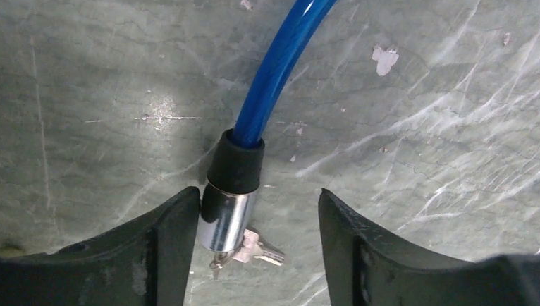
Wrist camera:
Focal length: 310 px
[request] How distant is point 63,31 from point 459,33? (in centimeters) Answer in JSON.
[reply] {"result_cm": 16.1}
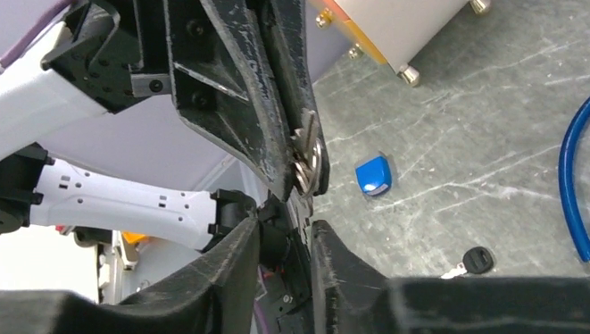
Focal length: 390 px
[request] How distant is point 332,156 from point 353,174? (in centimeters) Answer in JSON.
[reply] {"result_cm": 5.9}
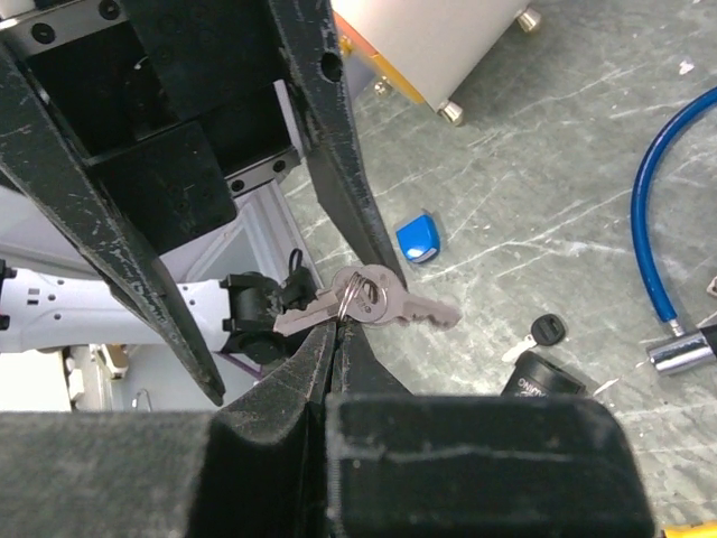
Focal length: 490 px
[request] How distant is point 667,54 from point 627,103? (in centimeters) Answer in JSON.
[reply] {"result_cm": 5.3}
